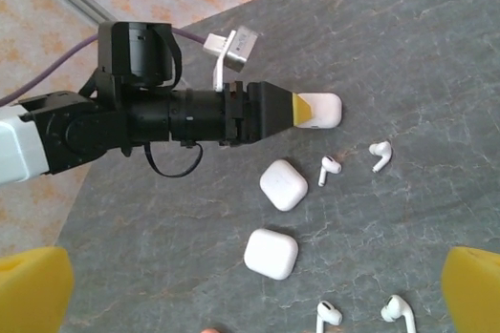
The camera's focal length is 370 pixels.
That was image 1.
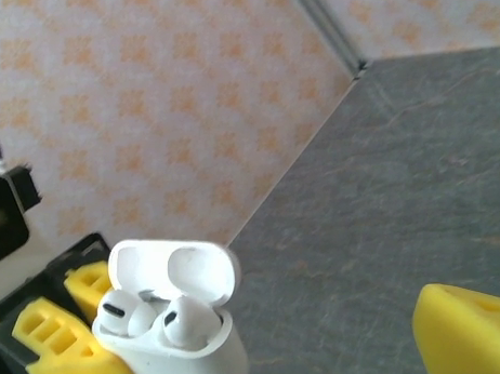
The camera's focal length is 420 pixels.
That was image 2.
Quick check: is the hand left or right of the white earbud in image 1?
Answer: left
